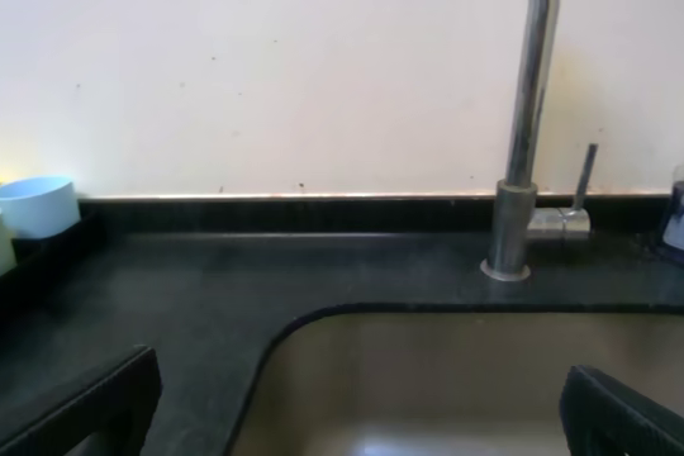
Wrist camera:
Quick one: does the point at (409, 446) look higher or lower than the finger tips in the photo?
lower
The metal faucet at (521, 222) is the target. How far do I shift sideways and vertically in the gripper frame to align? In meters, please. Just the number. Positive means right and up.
(0.153, -0.109)
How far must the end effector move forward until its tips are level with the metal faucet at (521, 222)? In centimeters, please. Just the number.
29.7
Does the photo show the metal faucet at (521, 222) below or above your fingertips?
above
